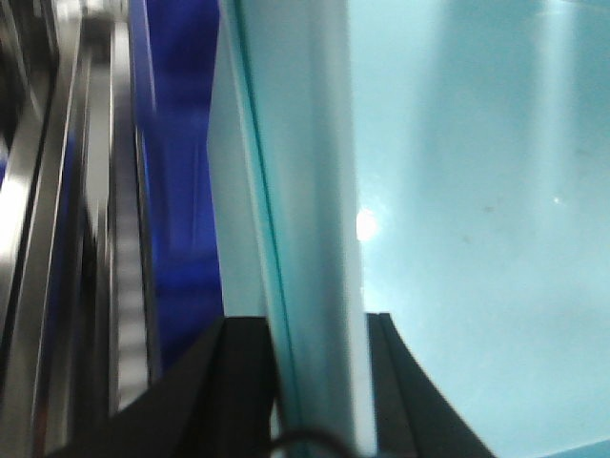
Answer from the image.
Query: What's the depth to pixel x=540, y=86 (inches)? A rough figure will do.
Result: around 8 in
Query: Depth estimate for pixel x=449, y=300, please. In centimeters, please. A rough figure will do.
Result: around 20 cm
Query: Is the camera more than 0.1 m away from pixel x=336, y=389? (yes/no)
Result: no
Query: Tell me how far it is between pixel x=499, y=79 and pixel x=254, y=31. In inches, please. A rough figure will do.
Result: around 6 in
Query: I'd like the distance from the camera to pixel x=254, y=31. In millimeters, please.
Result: around 109 mm
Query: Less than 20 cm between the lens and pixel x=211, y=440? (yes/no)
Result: yes
